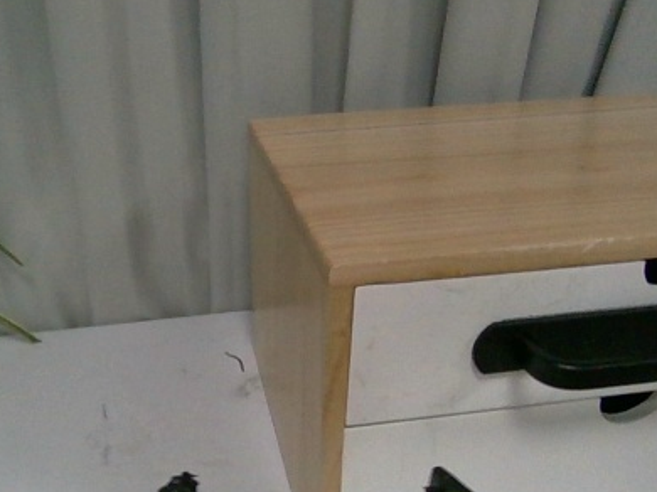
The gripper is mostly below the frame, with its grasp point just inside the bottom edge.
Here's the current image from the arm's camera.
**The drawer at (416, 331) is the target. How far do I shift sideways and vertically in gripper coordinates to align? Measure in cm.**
It's 7.7cm to the right and 8.5cm down.

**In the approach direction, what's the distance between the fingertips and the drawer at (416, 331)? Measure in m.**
Around 0.188m to go.

